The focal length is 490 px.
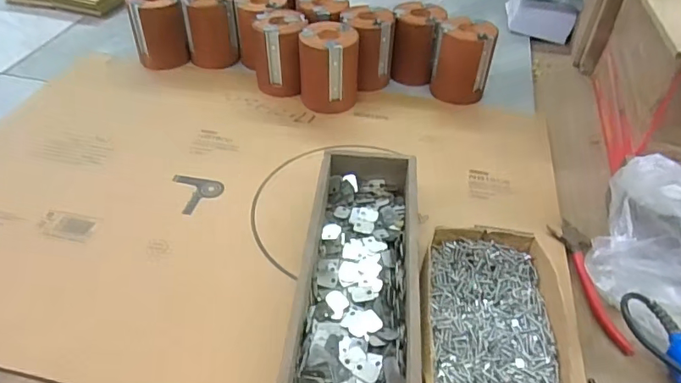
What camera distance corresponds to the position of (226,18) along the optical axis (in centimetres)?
72.4

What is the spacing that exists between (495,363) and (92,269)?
1.261ft

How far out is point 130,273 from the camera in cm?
48.0

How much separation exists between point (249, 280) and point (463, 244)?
0.21 m

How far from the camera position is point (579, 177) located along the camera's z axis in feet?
1.99

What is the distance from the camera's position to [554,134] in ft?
2.21

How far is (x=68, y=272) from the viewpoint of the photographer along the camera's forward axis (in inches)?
18.72

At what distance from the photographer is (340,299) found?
1.418 feet

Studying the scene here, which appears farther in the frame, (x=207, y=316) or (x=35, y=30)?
(x=35, y=30)

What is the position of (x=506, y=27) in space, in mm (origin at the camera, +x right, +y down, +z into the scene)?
(297, -294, 872)

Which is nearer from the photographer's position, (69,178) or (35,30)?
(69,178)

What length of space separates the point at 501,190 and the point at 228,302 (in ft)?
1.09

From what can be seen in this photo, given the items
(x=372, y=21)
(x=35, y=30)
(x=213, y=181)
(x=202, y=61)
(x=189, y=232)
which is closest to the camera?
(x=189, y=232)

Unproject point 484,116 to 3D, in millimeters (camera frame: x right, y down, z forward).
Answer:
(202, -105, 682)

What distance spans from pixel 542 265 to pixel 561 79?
45.0cm

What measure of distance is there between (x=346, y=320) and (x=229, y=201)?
214 mm

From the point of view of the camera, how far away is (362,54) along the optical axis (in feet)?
2.21

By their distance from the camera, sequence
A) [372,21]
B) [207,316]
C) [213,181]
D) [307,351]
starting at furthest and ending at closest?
[372,21]
[213,181]
[207,316]
[307,351]

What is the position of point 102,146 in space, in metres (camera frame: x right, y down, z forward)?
(-0.300, -0.057, 0.615)

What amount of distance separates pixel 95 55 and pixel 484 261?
2.213 feet

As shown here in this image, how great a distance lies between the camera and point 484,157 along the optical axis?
61.3cm

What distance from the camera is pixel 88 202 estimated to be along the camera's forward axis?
0.54 meters

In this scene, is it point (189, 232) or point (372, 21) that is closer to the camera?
point (189, 232)
